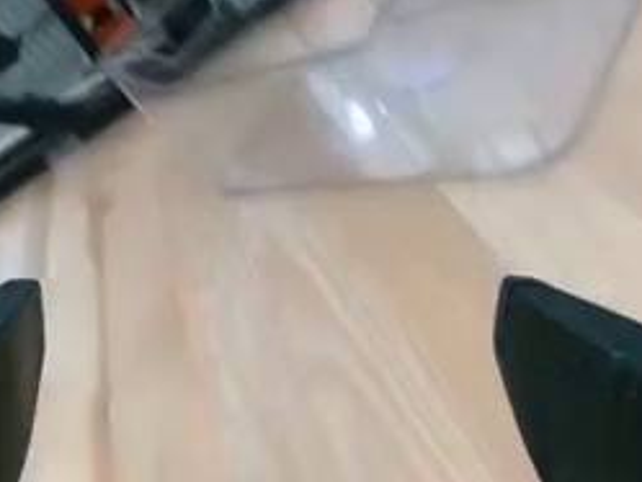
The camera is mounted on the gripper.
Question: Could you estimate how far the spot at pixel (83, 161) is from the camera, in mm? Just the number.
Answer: 679

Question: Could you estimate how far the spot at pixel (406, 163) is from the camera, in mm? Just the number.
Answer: 420

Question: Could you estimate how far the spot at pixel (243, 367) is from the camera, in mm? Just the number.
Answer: 369

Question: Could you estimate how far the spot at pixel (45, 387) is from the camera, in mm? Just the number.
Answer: 440

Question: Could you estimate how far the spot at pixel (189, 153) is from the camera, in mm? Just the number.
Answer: 574

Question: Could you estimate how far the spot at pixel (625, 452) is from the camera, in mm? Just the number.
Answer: 86

